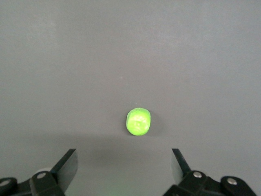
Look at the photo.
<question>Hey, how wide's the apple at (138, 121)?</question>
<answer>About 64 millimeters, judging by the image.</answer>
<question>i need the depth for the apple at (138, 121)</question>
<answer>399 millimeters or so.</answer>
